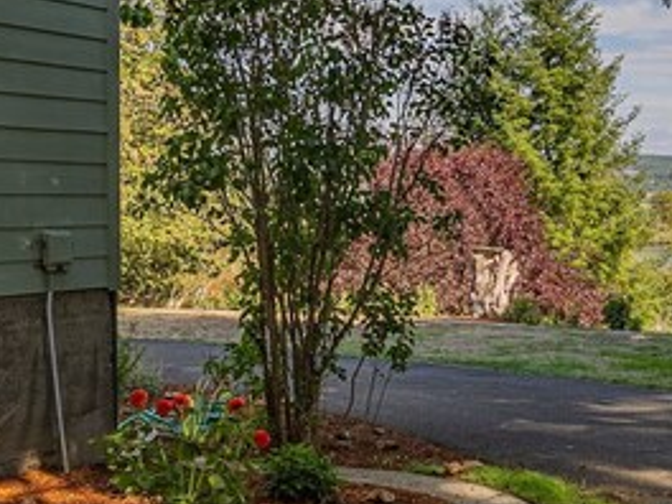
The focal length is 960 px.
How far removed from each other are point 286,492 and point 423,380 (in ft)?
17.0

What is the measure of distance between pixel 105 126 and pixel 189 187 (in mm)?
760

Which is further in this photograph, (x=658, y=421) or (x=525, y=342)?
(x=525, y=342)

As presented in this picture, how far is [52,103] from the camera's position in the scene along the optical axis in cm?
543

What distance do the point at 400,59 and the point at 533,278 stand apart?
15027mm

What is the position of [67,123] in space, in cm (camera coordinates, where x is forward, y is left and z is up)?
(552, 148, 72)

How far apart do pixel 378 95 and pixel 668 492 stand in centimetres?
278

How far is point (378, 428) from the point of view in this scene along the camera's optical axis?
7051 millimetres

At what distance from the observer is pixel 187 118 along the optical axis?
5786mm

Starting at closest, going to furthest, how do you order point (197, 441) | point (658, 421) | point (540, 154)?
point (197, 441), point (658, 421), point (540, 154)

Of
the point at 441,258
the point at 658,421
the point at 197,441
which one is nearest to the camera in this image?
the point at 197,441

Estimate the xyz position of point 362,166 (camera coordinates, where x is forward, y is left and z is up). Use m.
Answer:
(5.40, -0.16, 0.48)

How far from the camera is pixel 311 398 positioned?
220 inches

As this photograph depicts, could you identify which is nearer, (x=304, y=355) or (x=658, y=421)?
(x=304, y=355)

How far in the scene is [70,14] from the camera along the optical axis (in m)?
5.50

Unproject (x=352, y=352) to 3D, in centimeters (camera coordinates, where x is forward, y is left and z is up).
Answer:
(1146, -22, -120)

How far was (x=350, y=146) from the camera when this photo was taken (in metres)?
5.44

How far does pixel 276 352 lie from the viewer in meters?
5.54

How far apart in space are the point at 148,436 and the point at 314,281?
150 centimetres

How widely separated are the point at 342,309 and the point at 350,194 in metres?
0.86

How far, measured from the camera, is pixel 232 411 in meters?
4.22

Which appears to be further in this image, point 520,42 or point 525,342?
point 520,42

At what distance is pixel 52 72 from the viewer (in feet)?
17.8
